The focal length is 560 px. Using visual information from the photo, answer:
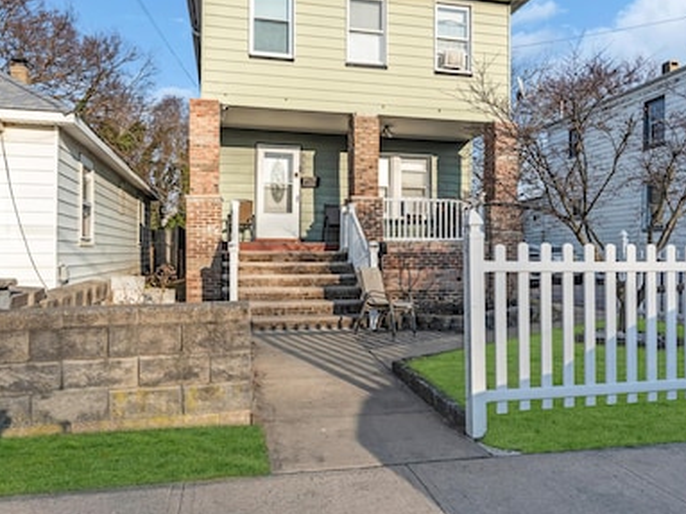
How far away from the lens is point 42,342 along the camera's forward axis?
12.3 feet

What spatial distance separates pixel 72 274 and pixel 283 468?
7621 mm

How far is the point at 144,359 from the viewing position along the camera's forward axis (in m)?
3.87

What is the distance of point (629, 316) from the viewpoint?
4.95m

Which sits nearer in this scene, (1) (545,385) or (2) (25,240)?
(1) (545,385)

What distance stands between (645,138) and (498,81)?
5938mm

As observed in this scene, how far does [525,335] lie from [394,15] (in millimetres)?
9695

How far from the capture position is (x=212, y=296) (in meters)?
10.4

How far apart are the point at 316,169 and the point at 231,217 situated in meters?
2.86

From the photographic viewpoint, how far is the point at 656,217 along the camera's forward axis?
6467mm

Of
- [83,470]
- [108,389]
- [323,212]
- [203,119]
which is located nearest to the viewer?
[83,470]

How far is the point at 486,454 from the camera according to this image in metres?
3.65

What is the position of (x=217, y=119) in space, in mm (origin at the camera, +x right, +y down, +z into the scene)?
(-2421, -2665, 10767)

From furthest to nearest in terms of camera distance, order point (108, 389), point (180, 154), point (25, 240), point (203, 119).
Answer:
point (180, 154) > point (203, 119) > point (25, 240) > point (108, 389)

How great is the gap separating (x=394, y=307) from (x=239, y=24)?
6431mm

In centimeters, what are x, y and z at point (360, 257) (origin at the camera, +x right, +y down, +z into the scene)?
(32, 0, 1022)

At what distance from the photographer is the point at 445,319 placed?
918 centimetres

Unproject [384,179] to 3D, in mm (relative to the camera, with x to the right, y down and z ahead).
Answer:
(1000, -1880, 13612)

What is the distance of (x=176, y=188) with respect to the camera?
27926mm

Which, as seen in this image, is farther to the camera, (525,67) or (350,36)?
(350,36)

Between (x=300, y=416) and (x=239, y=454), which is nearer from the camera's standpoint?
(x=239, y=454)

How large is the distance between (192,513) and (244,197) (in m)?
10.5

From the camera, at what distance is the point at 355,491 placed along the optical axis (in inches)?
121
